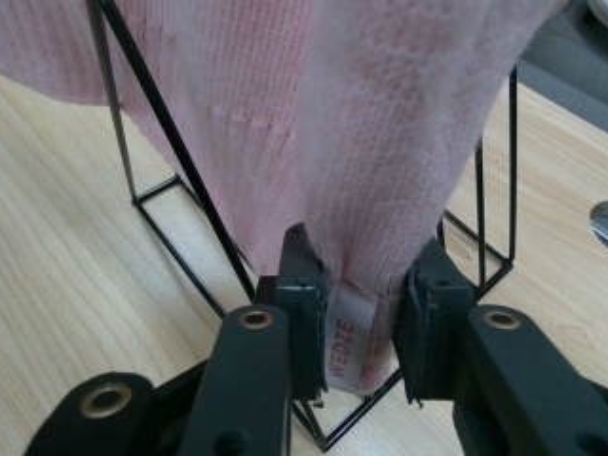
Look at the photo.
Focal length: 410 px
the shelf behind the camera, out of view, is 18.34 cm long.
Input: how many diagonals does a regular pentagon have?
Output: five
Input: What's the depth of pixel column 420, row 168 in this frame? Use cm. Digits only.
Output: 7.0
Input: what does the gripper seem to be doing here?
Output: it seems to be gripping a knitted item to put it on or take it off a black wire frame.
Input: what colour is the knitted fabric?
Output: light pink
Input: Pixel column 61, row 352 or the white label at column 342, row 354: which one is farther away from the camera?
Output: pixel column 61, row 352
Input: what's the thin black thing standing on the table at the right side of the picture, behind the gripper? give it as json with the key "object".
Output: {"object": "wire frame"}
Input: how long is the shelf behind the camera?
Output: 18.34 cm
Input: Estimate, in the real 3D scene, the distance from the white label at column 342, row 354 to pixel column 61, row 352. Use cm. Digits only.
Output: 19.1
